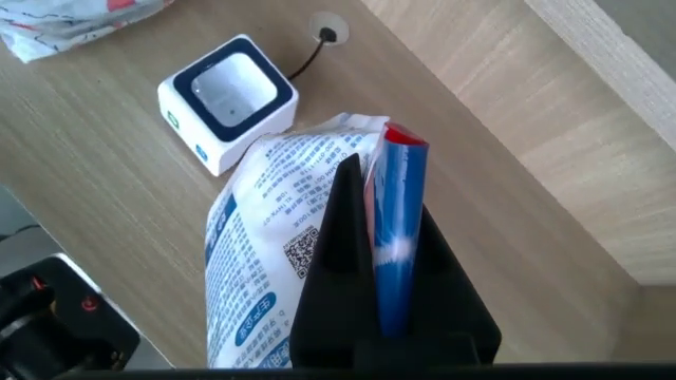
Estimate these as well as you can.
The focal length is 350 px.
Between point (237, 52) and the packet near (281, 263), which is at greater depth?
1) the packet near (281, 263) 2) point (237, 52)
2) point (237, 52)
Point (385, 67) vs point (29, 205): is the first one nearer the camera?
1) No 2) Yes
1) No
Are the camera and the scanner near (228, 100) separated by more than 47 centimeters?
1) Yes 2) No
2) No
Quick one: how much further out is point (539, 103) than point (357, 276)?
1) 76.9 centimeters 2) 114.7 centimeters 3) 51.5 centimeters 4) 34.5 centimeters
4) 34.5 centimeters
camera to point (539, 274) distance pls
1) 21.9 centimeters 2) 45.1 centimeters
2) 45.1 centimeters
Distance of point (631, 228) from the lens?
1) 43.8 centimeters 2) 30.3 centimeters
1) 43.8 centimeters
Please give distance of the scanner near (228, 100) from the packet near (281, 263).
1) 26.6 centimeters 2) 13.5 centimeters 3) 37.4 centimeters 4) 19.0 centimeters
1) 26.6 centimeters
